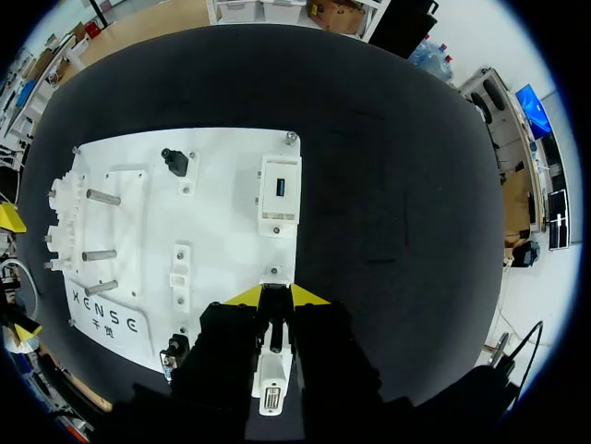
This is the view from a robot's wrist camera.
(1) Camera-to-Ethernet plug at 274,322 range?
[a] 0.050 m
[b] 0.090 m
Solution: b
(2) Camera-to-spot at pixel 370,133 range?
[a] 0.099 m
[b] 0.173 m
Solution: b
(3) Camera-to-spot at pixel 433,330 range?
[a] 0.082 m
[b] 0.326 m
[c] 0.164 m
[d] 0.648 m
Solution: c
